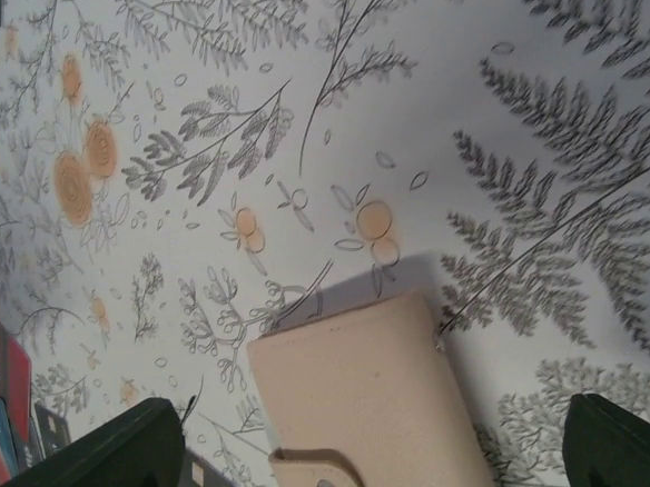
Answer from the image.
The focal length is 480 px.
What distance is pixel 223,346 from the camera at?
Around 0.203 metres.
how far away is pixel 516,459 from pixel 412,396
About 0.034 metres.
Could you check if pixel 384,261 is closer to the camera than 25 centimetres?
Yes.
